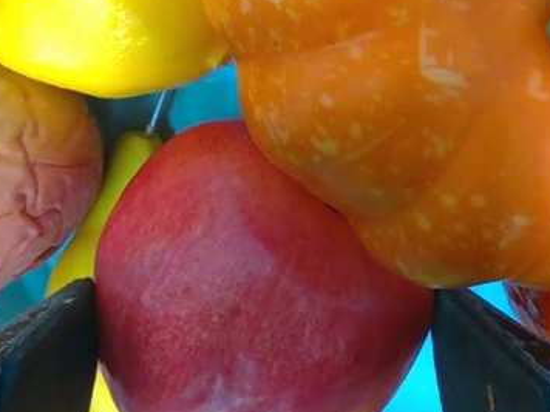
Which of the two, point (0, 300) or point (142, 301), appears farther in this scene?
point (0, 300)

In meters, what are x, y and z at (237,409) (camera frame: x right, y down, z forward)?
(-0.006, 0.034, 0.113)

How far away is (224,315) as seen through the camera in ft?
0.364

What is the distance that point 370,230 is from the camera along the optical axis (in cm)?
8.7

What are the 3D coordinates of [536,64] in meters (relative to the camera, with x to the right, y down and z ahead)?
(0.027, -0.015, 0.068)

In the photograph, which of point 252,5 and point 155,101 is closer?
point 252,5

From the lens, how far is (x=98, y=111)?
7.30 inches

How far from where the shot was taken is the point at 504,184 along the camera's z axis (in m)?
0.072

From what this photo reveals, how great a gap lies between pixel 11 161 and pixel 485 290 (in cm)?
12.5

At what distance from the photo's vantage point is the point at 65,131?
0.511 ft

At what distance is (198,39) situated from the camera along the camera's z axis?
13.9cm

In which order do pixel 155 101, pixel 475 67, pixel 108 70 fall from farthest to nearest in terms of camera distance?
pixel 155 101, pixel 108 70, pixel 475 67

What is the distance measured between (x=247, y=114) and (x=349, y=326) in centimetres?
4.4

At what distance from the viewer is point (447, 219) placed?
0.248 feet

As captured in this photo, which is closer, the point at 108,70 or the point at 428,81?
the point at 428,81

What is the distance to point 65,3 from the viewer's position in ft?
0.428

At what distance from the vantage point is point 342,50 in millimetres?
70

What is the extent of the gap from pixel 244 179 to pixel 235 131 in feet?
0.040

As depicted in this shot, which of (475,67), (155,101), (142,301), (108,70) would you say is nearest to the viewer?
(475,67)

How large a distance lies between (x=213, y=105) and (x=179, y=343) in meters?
0.089

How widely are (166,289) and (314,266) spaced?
26 millimetres

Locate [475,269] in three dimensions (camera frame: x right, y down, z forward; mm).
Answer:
(24, 8, 80)
